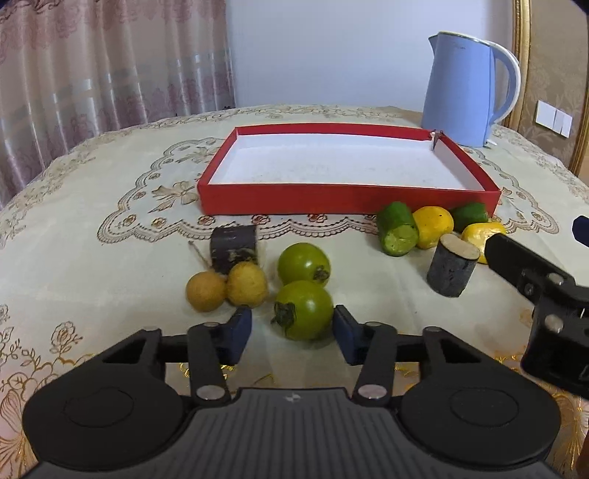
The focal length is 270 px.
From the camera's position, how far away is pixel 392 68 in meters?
0.95

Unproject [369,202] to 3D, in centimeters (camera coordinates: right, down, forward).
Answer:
(6.9, -3.8, 24.1)

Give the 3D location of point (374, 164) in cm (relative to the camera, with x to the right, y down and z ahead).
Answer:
(10.6, -10.4, 33.7)

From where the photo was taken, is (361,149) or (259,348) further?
(361,149)

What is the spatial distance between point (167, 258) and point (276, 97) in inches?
47.56

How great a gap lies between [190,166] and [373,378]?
1.186 feet

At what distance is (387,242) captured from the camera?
0.675 ft

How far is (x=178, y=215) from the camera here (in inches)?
10.26

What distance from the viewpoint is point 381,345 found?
83 mm

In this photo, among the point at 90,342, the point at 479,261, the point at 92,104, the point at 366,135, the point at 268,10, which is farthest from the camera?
the point at 268,10

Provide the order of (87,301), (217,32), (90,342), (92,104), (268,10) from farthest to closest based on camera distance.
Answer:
(217,32) > (268,10) > (92,104) > (87,301) > (90,342)

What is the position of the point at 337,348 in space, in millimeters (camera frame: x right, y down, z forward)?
(26, 61, 152)

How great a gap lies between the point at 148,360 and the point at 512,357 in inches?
8.17

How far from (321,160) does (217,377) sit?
0.32m

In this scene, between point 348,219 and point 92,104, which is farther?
point 92,104

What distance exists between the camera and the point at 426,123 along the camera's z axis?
48.6cm

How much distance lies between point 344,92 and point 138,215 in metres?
1.12

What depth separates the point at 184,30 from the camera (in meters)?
0.85

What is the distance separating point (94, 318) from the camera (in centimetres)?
16.3

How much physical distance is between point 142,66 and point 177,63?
223 mm

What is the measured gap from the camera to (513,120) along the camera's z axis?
66.7 centimetres

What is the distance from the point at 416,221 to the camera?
223 mm
